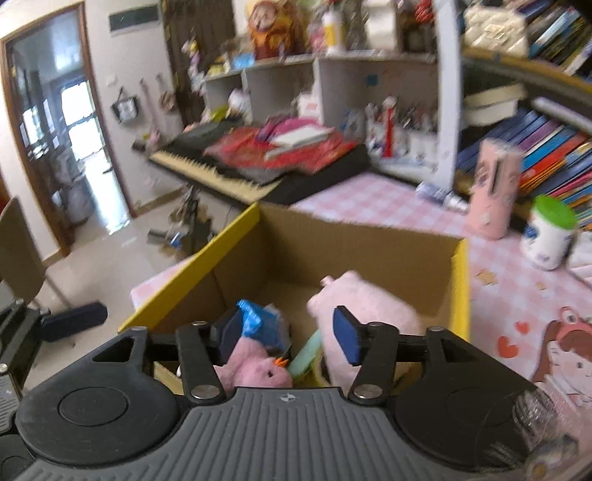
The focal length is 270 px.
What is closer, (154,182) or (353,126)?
(353,126)

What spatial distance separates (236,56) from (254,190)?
30.66 inches

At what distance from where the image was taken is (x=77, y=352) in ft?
3.71

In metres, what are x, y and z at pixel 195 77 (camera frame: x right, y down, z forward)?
(-0.674, -1.264, 1.720)

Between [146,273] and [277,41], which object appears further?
[146,273]

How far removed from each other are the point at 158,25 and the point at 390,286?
2707 millimetres

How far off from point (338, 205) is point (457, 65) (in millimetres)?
376

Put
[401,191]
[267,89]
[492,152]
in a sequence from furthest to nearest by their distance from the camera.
[267,89]
[401,191]
[492,152]

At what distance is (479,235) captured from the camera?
1.334 feet

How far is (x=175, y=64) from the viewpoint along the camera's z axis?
72.92 inches

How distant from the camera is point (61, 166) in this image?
87.02 inches

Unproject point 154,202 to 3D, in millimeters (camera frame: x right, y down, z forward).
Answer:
(-1253, -410, 2412)

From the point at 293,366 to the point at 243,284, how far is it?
125mm

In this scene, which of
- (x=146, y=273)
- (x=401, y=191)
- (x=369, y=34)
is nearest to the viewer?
(x=369, y=34)

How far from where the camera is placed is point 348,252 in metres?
0.30

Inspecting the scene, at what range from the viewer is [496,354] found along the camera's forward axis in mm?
232

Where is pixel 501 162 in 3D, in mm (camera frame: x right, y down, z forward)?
(336, -129, 319)

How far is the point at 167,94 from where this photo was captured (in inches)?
79.95

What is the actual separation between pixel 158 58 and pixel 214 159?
1946 mm

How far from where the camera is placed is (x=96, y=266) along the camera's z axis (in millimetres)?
1795

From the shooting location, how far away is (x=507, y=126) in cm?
39.2

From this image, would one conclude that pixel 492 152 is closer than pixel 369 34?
Yes

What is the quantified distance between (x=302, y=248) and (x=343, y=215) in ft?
0.69
